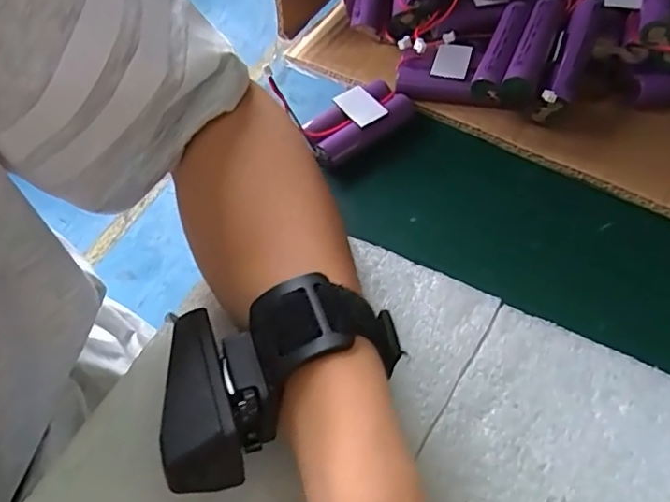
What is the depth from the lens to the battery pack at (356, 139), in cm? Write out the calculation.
Edges: (315, 155), (408, 98)
Physical size across the line of sight ≈ 6.7 cm
Size in the image = sqrt((408 - 315)^2 + (155 - 98)^2) = 109 px
Focal length ≈ 560 px
Distance from the camera = focal length * physical size / size in the image = 560 * 6.7 / 109 = 34.4 cm
